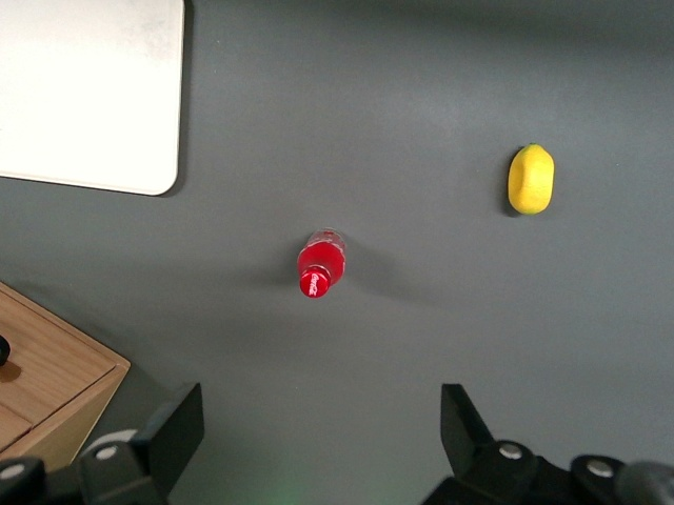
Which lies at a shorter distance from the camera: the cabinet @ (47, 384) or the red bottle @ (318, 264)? That's the red bottle.
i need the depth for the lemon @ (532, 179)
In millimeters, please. 493 millimeters, roughly.
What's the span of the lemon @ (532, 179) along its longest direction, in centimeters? I'd say 9 centimeters.
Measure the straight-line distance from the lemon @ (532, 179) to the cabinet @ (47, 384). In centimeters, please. Estimated: 64 centimeters.
